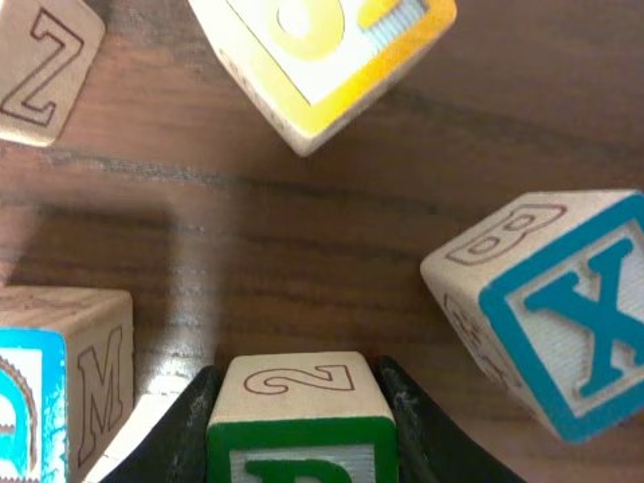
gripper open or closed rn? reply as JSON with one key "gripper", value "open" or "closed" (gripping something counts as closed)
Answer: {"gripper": "closed"}
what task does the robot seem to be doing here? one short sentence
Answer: It seems to be picking up or placing a wooden letter block among other blocks on a table.
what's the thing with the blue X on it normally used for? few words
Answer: kids' play and learning letters
Of the green cube at x=294, y=450 and the spot at pixel x=238, y=330, which has the smaller depth?
Answer: The closer one is the green cube at x=294, y=450.
